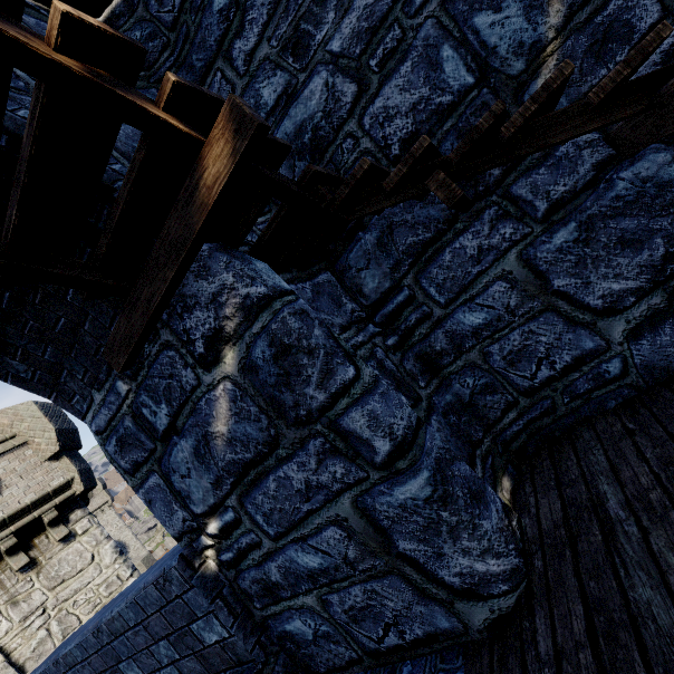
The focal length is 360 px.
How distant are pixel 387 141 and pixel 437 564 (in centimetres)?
308

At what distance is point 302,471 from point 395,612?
1.07 metres

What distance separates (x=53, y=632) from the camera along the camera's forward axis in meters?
8.79

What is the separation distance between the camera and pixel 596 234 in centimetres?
262

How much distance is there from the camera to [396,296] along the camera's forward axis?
10.8 ft

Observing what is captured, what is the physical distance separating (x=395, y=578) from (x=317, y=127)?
3528mm

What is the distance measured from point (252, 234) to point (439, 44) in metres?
1.99

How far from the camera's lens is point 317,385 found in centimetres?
202

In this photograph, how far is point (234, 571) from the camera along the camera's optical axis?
2.81m

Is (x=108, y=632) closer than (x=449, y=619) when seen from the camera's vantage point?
No

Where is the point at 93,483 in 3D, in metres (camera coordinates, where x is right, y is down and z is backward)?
(-7.82, 4.71, -11.29)

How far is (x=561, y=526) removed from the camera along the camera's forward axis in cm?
229

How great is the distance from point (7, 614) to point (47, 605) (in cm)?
78

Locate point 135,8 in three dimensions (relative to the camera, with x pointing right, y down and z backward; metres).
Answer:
(-2.01, -3.26, -3.57)

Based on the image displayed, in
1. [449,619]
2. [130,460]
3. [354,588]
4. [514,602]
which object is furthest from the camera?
[130,460]

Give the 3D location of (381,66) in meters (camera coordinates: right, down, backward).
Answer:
(0.35, -2.15, -2.87)

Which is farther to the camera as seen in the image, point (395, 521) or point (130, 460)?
point (130, 460)

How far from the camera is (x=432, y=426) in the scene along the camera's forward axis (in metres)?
2.83

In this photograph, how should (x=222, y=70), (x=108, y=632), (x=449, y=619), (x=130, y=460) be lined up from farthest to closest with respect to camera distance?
1. (x=108, y=632)
2. (x=222, y=70)
3. (x=130, y=460)
4. (x=449, y=619)

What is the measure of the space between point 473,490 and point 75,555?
1257 cm

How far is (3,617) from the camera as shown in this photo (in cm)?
844

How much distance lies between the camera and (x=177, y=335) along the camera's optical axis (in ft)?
7.64

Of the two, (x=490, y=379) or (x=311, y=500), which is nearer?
(x=311, y=500)
